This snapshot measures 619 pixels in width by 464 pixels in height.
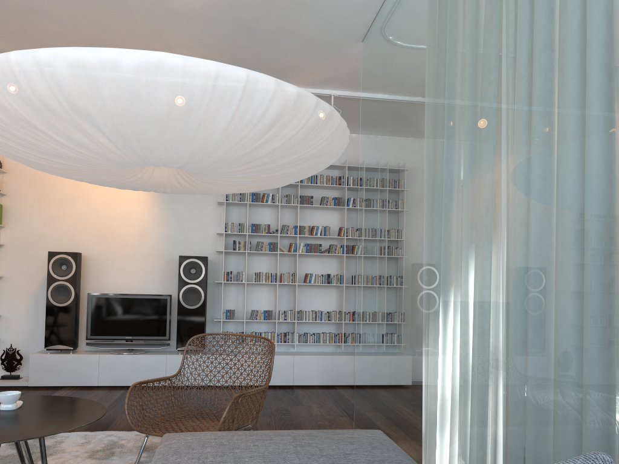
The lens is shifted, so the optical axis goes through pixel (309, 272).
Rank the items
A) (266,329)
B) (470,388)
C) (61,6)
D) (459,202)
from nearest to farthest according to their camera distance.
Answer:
(470,388) < (459,202) < (61,6) < (266,329)

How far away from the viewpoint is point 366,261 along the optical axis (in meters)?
3.50

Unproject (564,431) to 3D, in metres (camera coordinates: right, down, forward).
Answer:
(0.68, 0.42, 1.42)

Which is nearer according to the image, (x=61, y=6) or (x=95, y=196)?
(x=61, y=6)

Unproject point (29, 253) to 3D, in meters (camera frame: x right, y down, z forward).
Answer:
(-2.88, -0.19, 5.51)

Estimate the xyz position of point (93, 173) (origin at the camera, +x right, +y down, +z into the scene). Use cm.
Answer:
(-83, -38, 205)

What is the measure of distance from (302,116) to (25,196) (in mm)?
4804

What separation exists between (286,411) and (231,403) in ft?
5.63

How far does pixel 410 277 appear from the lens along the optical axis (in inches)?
104

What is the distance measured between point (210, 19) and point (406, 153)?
175 cm

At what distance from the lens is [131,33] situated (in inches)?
148

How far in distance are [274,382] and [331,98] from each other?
2.85 meters

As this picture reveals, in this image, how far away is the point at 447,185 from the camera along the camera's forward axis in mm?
2231

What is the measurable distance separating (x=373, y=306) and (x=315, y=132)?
5.56 ft

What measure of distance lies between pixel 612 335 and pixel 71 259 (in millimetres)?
5045

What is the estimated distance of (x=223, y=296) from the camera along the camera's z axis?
579cm

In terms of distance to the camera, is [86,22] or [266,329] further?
[266,329]

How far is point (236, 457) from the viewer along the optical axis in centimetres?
182

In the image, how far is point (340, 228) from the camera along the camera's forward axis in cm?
583

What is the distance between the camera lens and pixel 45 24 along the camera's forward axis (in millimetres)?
3655

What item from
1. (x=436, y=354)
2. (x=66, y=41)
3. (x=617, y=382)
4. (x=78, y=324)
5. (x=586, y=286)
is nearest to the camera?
(x=617, y=382)

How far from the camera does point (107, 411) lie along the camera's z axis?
4.29 metres

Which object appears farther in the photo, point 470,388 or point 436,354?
point 436,354
